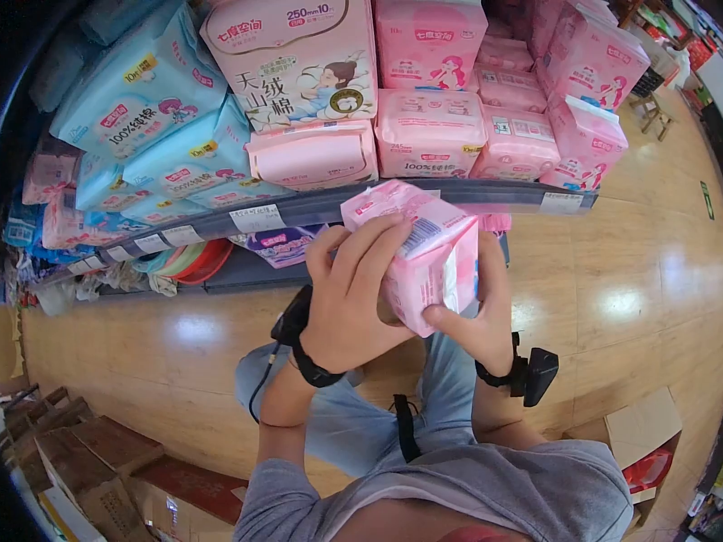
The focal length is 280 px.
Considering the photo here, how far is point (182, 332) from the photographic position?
924 mm

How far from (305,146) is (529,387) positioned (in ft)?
0.97

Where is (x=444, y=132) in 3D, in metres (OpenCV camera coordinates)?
(0.070, -0.123, 0.215)

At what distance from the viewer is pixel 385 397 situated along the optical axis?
855 millimetres

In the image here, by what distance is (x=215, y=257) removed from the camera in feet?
2.26

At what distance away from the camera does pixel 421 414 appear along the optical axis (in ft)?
1.72

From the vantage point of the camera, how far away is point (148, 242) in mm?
356

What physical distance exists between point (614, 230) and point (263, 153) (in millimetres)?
1248

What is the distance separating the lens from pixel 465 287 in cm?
20.5

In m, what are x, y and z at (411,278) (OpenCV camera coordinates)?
(0.031, 0.005, 0.173)

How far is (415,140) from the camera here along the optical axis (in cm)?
22.3

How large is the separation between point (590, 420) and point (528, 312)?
55.4cm

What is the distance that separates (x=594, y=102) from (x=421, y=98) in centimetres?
19.0

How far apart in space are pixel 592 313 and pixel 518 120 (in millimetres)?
886

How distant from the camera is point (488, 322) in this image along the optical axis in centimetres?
21.1

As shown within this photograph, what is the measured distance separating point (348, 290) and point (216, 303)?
895mm

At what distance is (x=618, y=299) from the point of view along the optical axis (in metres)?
0.71

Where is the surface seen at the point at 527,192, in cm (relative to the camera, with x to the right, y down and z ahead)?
(20.1, -10.0, 28.5)
